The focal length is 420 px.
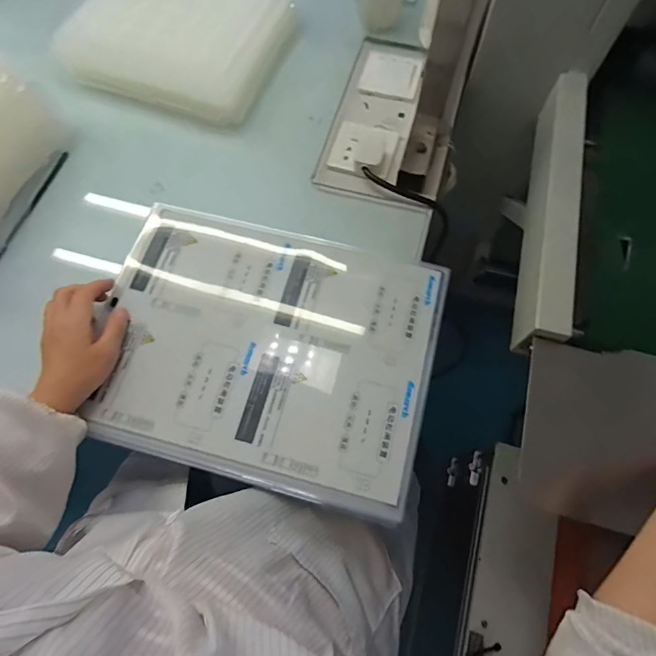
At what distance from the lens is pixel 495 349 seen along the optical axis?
965 millimetres

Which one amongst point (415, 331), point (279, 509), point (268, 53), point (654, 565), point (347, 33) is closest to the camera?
point (654, 565)

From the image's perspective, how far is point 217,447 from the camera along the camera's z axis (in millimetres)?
443

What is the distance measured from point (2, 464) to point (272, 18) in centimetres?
64.4

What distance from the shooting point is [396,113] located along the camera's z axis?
637 millimetres

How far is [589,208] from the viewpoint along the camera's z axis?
24.09 inches

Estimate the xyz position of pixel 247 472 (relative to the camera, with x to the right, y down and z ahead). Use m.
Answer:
(-0.082, 0.148, 0.432)

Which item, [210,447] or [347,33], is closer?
[210,447]

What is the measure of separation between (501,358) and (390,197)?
1.788 feet

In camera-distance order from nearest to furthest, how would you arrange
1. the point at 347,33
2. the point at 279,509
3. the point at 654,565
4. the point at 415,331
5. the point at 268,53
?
1. the point at 654,565
2. the point at 279,509
3. the point at 415,331
4. the point at 268,53
5. the point at 347,33

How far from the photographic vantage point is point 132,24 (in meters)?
0.613

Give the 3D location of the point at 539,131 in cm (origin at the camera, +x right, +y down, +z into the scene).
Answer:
(32.6, -30.1, 64.9)

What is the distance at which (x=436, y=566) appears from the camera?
88.2 centimetres

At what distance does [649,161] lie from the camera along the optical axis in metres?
0.571

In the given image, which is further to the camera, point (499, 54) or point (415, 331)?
point (499, 54)

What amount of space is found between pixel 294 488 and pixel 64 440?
228 mm

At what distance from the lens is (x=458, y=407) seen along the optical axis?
1009 millimetres

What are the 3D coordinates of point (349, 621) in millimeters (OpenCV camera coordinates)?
(20, 268, 384)

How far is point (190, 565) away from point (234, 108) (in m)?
0.577

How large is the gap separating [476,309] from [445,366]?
0.524 ft

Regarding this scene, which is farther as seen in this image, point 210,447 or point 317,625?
point 210,447

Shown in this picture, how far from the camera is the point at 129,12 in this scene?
0.613m

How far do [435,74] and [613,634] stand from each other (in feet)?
1.927
